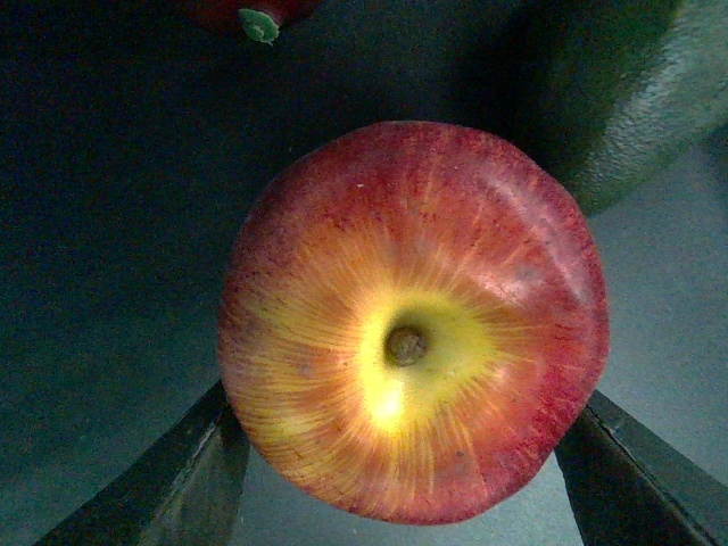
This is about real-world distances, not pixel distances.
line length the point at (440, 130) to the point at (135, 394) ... 11.9 centimeters.
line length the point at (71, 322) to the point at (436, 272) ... 11.9 centimeters.
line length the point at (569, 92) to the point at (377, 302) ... 6.8 centimeters.
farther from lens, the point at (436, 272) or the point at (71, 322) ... The point at (71, 322).
